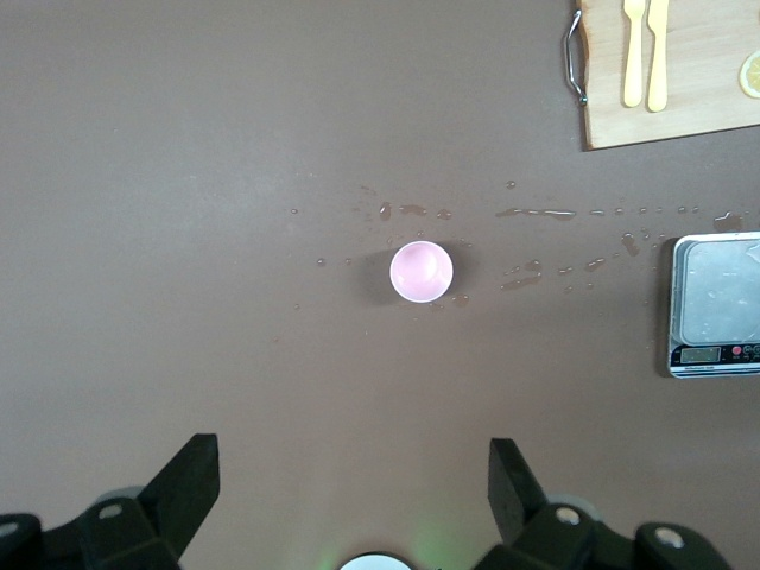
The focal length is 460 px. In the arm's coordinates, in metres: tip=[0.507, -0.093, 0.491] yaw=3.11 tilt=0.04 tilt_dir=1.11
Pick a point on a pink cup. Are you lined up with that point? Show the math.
Pink cup: at (420, 266)
Where the gripper would land: (383, 289)
Error right in the image ≈ 0.051 m
Error up in the image ≈ 0.037 m
Image right, in the arm's axes = (cos(yaw), sin(yaw)) = (cos(3.11), sin(3.11)) = (-1.000, 0.032)
Image up, in the arm's axes = (-sin(yaw), cos(yaw)) = (-0.032, -1.000)
Move = error right × image right + error up × image up = 0.051 × (-1.000, 0.032) + 0.037 × (-0.032, -1.000) = (-0.052, -0.035) m
New position = tip + move = (0.507, -0.093) + (-0.052, -0.035) = (0.455, -0.128) m
Distance to move = √((-0.052)² + (-0.035)²) = 0.063 m
Lined up (within 0.02 m)? 0.063 ≥ 0.02, so no
